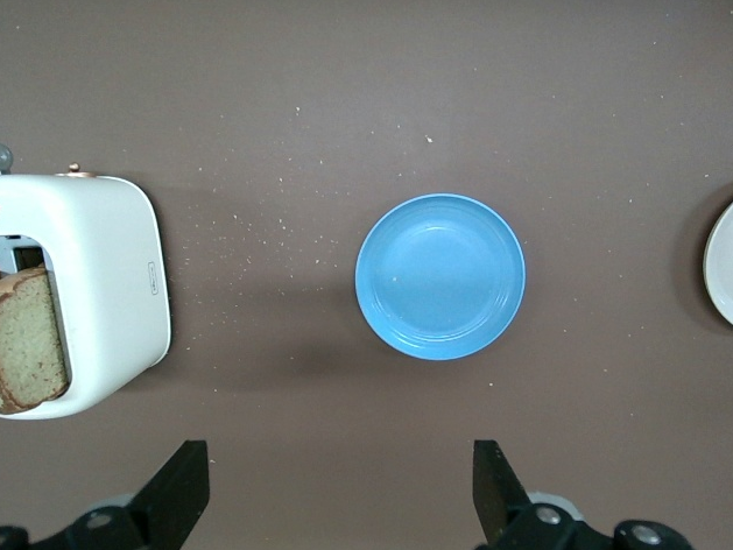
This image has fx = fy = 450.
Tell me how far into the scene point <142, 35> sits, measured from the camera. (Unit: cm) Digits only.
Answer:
50.7
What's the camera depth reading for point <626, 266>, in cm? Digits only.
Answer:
54.5
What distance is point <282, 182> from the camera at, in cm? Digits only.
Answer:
53.3
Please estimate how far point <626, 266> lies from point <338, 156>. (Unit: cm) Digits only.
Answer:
37.3
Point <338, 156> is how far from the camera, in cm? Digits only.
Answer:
52.8
